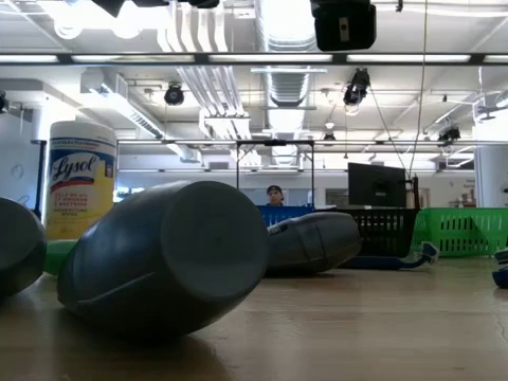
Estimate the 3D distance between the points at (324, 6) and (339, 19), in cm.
2.4
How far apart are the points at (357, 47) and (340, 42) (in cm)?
1.8
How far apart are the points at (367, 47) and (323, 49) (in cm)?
4.8
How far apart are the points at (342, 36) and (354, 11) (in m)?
0.04
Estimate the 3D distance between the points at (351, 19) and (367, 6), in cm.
3.8
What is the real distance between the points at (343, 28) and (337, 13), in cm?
2.3
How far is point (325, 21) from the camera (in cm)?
37.2
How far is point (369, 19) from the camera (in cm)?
33.9
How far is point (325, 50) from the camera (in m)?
0.38
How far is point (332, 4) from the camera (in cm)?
33.5
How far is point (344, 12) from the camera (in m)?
0.34
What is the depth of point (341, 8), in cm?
33.4
